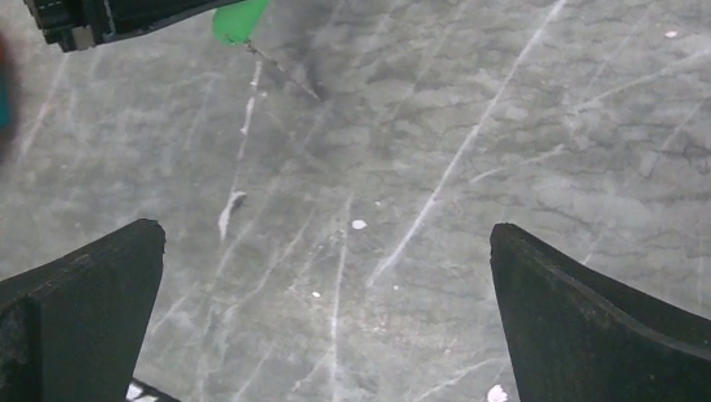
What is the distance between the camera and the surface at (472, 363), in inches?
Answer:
11.0 in
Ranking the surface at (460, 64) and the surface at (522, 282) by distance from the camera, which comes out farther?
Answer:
the surface at (460, 64)
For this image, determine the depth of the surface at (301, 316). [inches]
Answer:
12.5 in
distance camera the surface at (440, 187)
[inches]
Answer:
11.2 in
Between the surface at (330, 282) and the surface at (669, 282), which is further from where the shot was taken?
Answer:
the surface at (330, 282)
